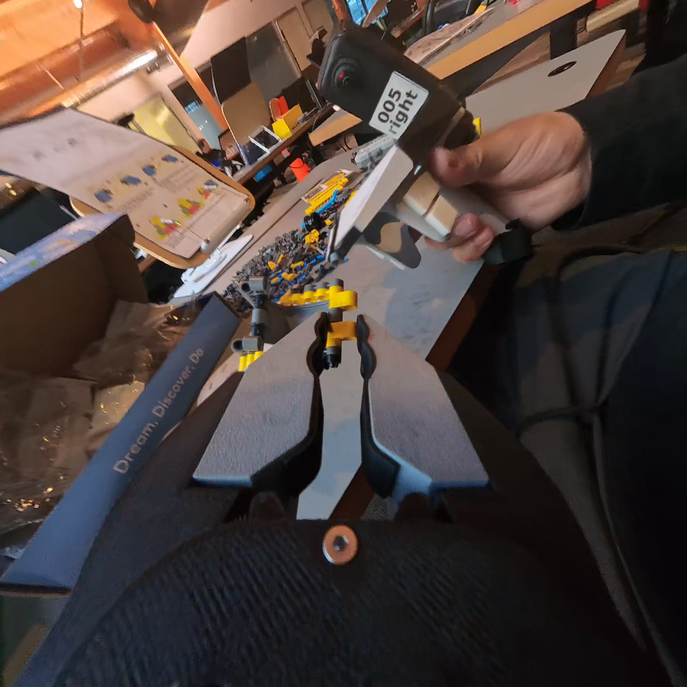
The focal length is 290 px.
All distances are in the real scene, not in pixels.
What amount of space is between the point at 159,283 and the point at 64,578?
1.815 meters

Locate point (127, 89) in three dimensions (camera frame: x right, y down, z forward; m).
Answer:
(-3.744, -4.400, 4.989)

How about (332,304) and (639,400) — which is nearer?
(332,304)

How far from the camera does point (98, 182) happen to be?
54.6cm

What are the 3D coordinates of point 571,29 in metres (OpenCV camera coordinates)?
(0.457, -0.628, 0.576)

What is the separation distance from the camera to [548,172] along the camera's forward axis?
7.52 inches

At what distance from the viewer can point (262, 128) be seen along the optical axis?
1932 mm

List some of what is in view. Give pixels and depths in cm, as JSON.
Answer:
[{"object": "grey table", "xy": [416, 297], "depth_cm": 26.5}, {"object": "dark blue box", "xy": [149, 409], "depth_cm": 29.6}]

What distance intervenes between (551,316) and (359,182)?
1.540 ft

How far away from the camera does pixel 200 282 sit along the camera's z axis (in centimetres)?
70.1

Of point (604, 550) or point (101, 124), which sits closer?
point (604, 550)

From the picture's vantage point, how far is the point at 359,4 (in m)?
4.041

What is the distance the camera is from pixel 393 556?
48mm

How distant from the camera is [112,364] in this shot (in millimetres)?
329

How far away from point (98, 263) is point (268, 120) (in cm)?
217.5

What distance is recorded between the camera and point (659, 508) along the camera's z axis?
0.464 feet

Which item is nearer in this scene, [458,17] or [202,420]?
[202,420]

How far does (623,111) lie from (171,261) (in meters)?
0.620
